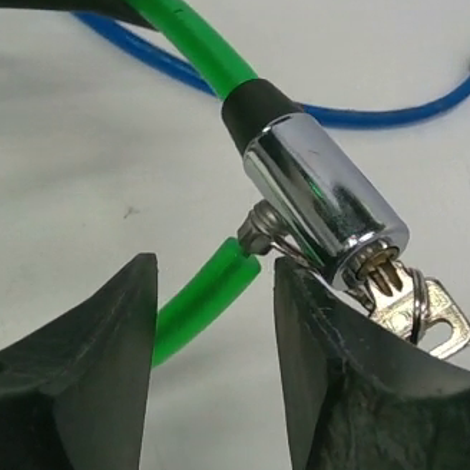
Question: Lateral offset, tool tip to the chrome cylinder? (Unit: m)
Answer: 0.028 meters to the right

